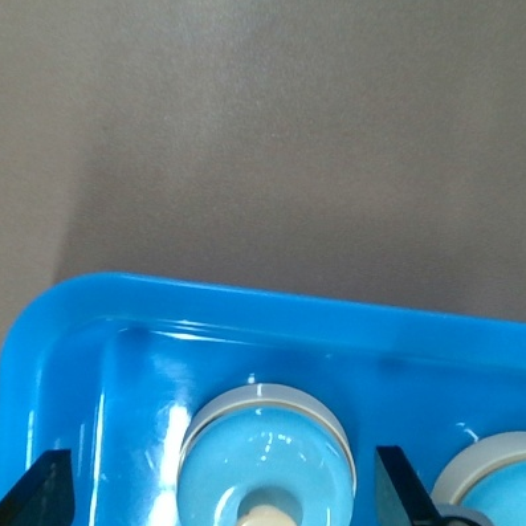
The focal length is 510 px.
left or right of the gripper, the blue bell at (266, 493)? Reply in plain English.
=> Pretty sure it's right.
